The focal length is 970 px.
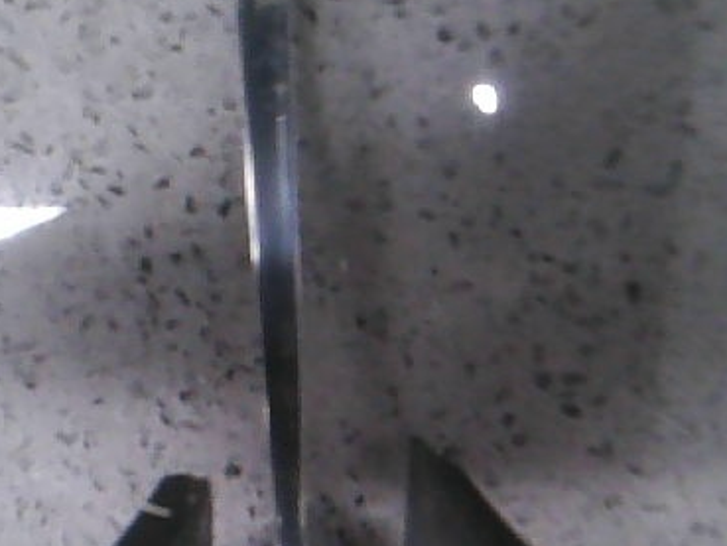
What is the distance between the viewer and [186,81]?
0.133 meters

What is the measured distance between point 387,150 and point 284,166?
15mm

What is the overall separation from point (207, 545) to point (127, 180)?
56mm

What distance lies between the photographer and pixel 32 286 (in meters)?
0.137

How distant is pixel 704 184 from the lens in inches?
5.81

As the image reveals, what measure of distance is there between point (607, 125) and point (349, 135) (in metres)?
0.037

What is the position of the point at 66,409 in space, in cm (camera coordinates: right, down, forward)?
(-4.5, 2.0, 14.3)

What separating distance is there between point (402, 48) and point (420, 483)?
0.061 metres

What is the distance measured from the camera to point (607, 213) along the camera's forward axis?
0.481 ft

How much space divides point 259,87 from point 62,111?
1.07 inches

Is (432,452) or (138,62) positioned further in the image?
(432,452)

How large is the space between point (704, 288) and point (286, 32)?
74 mm

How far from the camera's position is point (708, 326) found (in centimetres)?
15.4

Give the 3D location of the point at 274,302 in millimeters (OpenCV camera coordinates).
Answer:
(-13, 4, 143)

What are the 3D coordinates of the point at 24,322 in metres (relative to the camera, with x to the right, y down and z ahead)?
(-0.049, 0.007, 0.138)

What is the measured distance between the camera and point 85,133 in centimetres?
13.3

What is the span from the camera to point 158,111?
133 millimetres

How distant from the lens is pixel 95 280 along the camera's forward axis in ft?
0.454

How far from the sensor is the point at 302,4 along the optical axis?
132 mm
